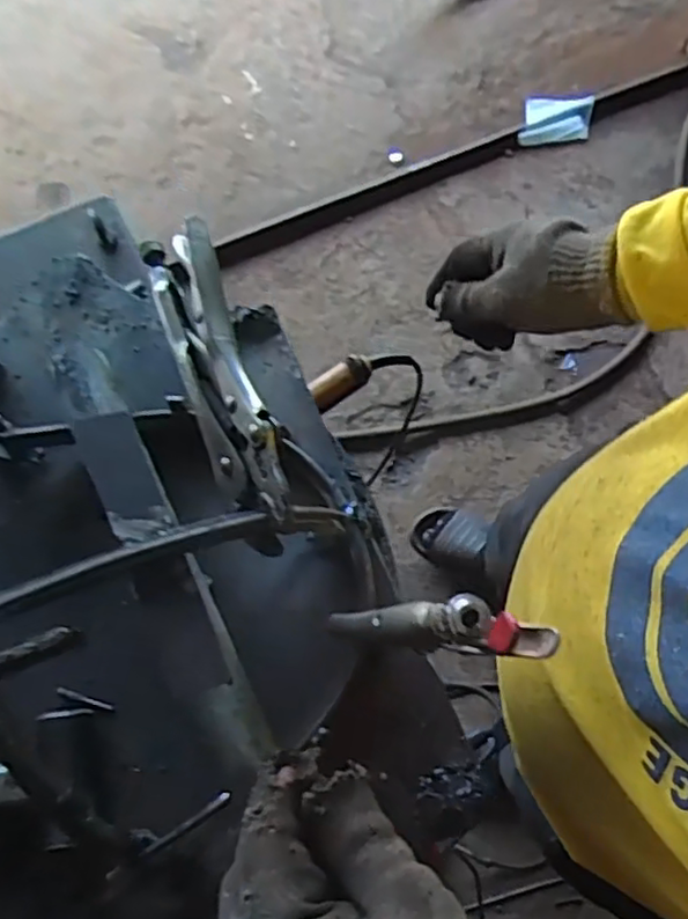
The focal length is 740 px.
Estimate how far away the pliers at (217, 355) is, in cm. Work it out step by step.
Edges: (177, 233), (279, 522)
Physical size across the line of sight: about 15.3 cm
Size in the image = sqrt((279 - 177)^2 + (522 - 233)^2) = 306 px
Depth = focal length * physical size / size in the image = 740 * 15.3 / 306 = 37.0 cm
